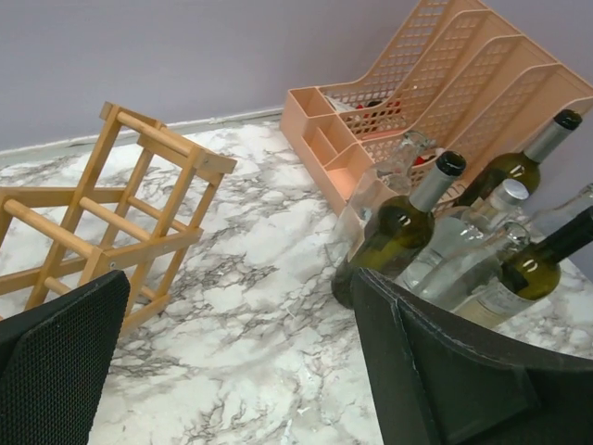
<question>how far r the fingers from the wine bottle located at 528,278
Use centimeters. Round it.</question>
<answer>44 centimetres, roughly.</answer>
